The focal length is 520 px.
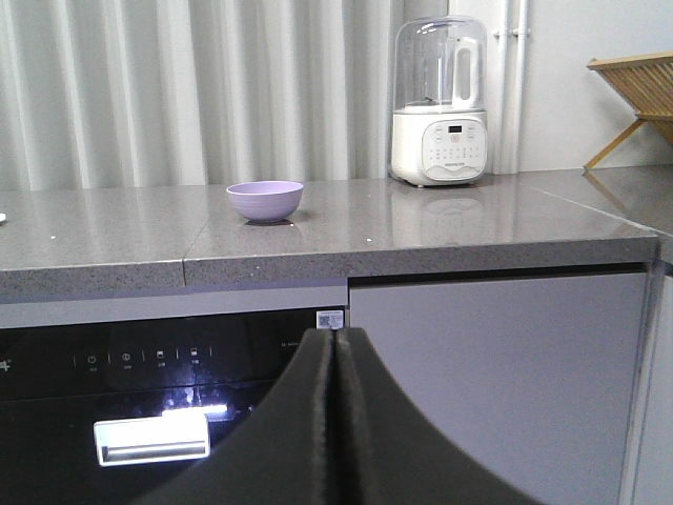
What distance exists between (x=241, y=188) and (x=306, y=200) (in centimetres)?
17.6

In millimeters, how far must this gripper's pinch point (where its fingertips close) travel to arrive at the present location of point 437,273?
642

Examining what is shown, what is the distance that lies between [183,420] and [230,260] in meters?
0.263

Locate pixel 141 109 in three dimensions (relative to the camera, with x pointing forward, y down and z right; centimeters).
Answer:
(126.6, -30.2, -46.8)

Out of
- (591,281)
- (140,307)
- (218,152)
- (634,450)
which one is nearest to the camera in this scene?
(140,307)

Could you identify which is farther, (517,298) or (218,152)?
(218,152)

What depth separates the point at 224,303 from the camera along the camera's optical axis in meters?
0.726

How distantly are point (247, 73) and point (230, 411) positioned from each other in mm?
816

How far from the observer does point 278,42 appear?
125.0 cm

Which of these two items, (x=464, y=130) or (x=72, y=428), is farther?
(x=464, y=130)

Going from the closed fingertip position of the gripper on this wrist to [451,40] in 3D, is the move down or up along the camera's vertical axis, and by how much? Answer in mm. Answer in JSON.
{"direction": "up", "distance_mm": 454}

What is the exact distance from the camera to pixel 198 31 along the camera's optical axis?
1232mm

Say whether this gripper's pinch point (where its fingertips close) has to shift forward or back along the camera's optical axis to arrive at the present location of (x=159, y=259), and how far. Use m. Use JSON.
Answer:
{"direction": "forward", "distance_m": 0.590}

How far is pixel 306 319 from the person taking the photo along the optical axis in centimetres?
75.0

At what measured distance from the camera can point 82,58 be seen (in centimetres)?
123.1

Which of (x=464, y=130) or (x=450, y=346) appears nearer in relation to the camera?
(x=450, y=346)

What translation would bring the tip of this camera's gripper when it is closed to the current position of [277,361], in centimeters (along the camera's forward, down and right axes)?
(64.0, 15.4, -8.5)

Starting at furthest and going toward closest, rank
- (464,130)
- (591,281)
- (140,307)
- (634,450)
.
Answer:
(464,130) → (634,450) → (591,281) → (140,307)

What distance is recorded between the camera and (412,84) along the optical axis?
1.228 m

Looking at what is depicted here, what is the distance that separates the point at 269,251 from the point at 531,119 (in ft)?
2.998

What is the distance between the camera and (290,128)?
4.242ft

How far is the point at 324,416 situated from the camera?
83 mm

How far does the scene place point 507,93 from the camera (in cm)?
131.1

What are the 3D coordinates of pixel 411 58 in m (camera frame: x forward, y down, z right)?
(1.242, -0.420, 0.180)

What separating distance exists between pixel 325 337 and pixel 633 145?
150.6cm

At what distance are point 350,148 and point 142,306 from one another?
751 millimetres

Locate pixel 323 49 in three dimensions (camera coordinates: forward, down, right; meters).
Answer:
(1.267, -0.449, -0.030)
